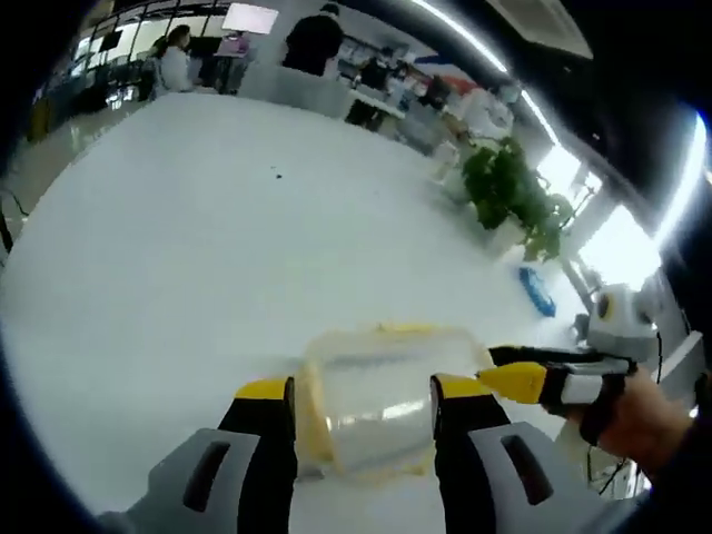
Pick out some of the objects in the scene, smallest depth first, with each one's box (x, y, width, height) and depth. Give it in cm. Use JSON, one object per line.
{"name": "green potted plant", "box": [463, 138, 110, 123], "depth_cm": 50.2}
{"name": "blue plastic packet", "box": [518, 267, 38, 50], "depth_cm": 55.5}

